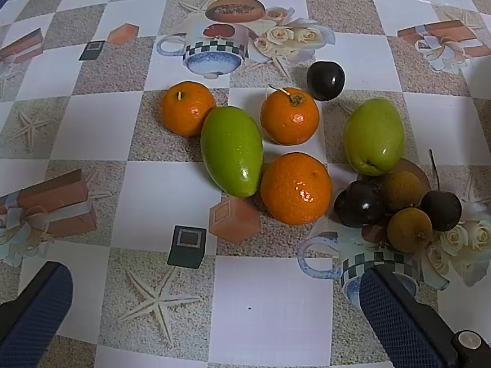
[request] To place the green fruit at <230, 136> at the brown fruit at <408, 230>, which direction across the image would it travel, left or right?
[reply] right
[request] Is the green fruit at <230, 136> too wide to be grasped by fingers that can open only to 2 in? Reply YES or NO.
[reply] NO
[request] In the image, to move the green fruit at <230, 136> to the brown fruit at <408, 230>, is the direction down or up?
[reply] down
